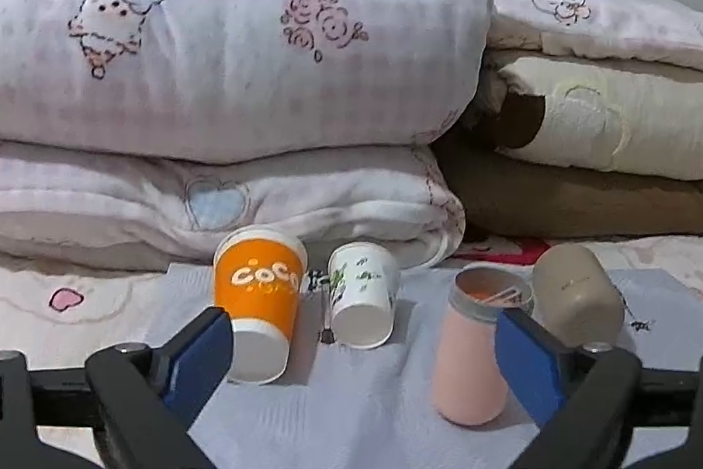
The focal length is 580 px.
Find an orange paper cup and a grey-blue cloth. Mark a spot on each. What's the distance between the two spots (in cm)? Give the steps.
Orange paper cup: pixel (257, 262), depth ≈ 48.4 cm
Grey-blue cloth: pixel (348, 413), depth ≈ 41.2 cm
Gap in the image plane ≈ 13.2 cm
Depth gap = 48.4 - 41.2 = 7.2 cm
Total distance = √(gap in the image plane² + depth gap²) = √(13.2² + 7.2²) = 15.0 cm
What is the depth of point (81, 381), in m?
0.09
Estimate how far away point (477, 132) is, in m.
0.79
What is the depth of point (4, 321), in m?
0.46
